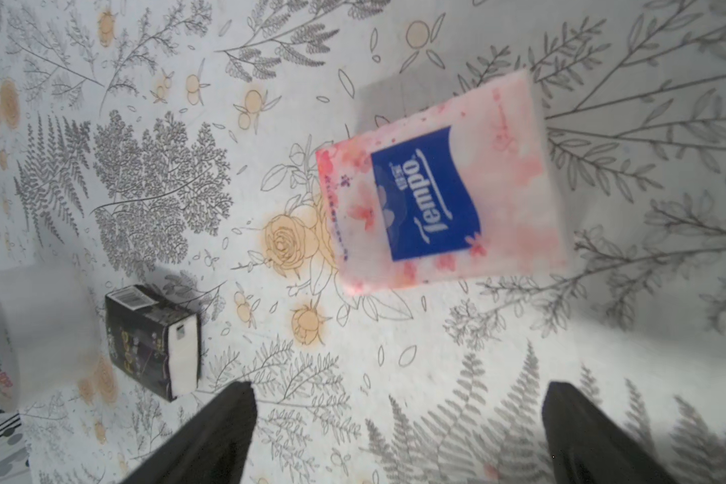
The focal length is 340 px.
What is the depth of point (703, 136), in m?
0.093
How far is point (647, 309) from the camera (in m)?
0.103
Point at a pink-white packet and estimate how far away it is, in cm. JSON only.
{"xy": [442, 195], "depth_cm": 9.9}
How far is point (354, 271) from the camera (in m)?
0.115
